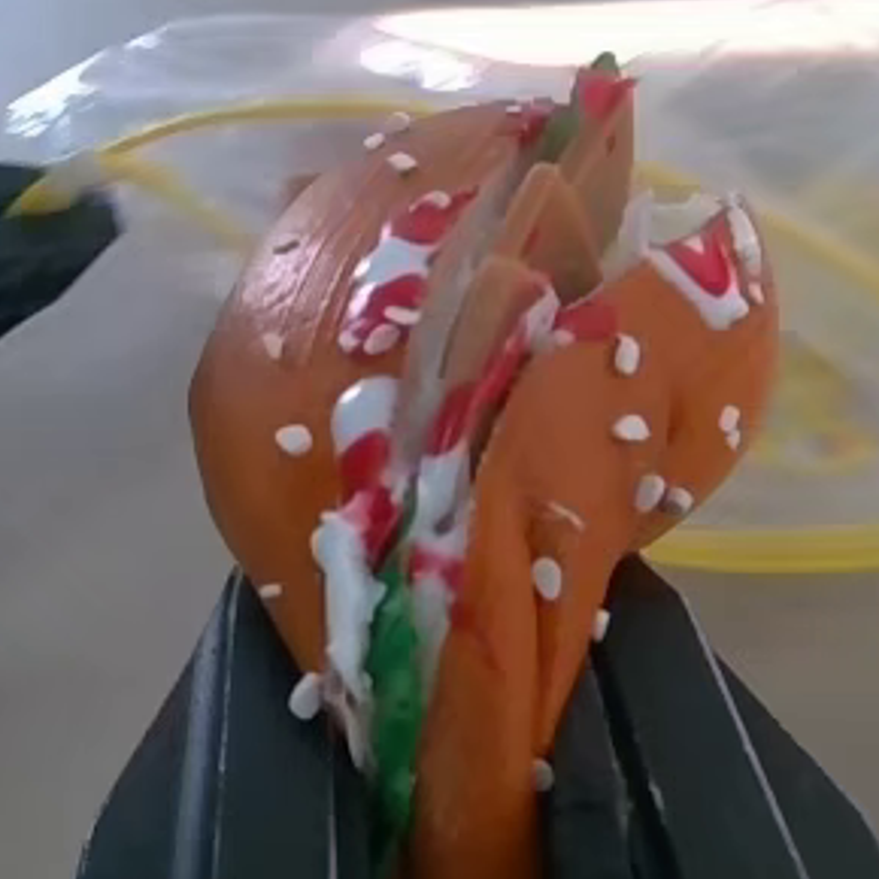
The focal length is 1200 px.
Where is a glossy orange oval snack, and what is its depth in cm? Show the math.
Location: (483, 368)
Edge pixels: (191, 415), (603, 583)
Span in the image = √((603 − 191)² + (583 − 415)²) = 445 px
True span ≈ 2.9 cm
Depth = focal length × true span / span in the image = 1200 × 2.9 / 445 = 7.8 cm
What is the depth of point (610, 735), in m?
0.065
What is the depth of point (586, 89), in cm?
9.2
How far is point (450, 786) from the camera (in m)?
0.062
